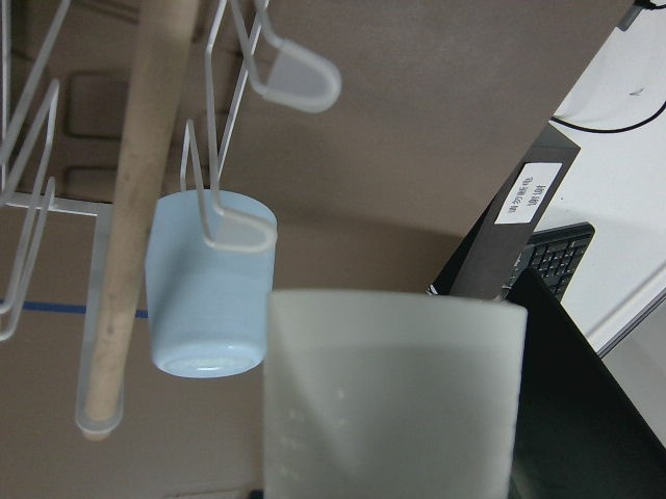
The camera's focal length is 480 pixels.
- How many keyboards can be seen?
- One
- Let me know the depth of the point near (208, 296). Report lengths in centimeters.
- about 22.4 cm
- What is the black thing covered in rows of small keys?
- A keyboard
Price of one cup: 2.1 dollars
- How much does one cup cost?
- 2.1 dollars
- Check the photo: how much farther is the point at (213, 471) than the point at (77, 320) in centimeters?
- about 24.5 cm
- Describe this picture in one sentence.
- A pale grey-white object is close to the camera above a brown surface, with a light blue cup hanging on a white wire rack and a black keyboard on a white surface in the background.
